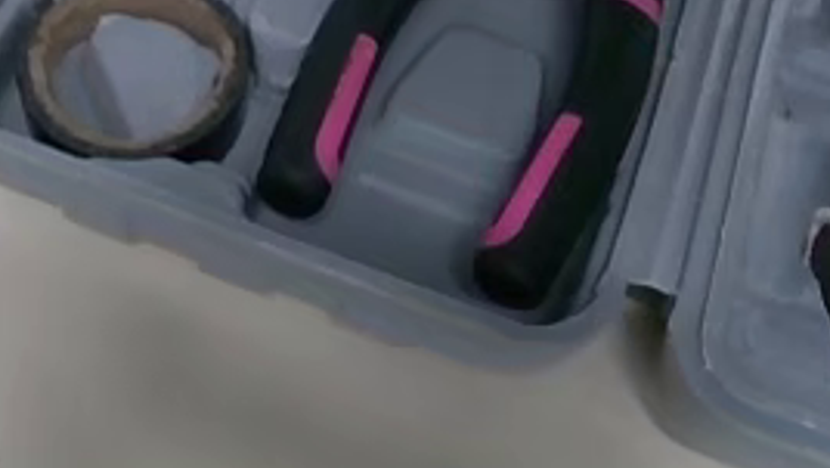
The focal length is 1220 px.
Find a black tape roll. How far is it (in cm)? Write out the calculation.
Pixel: (72, 10)
Opposite edges: (20, 66), (249, 66)
Apparent size = 249 - 20 = 229 px
Actual size ≈ 4.1 cm
Distance = focal length * actual size / apparent size = 1220 * 4.1 / 229 = 21.8 cm
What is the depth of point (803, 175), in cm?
21.7
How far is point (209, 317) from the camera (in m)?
0.202
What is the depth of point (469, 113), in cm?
22.3
